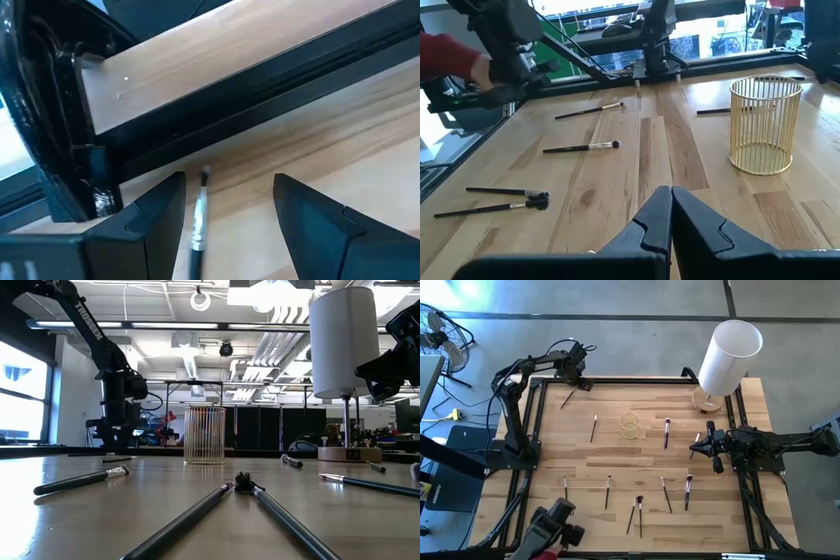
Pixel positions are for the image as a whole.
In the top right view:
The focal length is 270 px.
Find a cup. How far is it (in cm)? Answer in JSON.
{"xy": [762, 124], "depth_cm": 30.0}
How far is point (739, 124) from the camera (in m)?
0.32
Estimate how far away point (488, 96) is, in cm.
39.9
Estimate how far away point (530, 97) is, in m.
0.73
